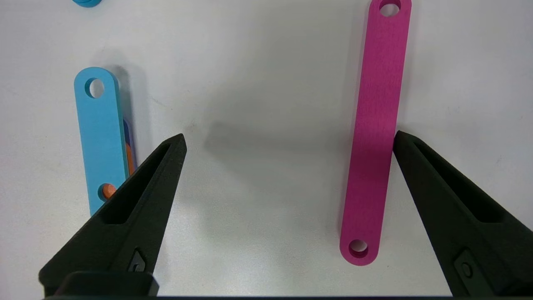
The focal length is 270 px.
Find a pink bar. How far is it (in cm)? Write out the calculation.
Location: (387, 28)
Edges: (354, 129), (394, 134)
Size in pixels = √((394 − 354)² + (134 − 129)²) = 40 px
Physical size ≈ 1.7 cm
Depth = focal length × physical size / size in pixels = 270 × 1.7 / 40 = 11.5 cm
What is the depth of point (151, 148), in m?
0.140
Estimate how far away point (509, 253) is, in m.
0.067
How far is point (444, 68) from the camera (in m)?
0.130
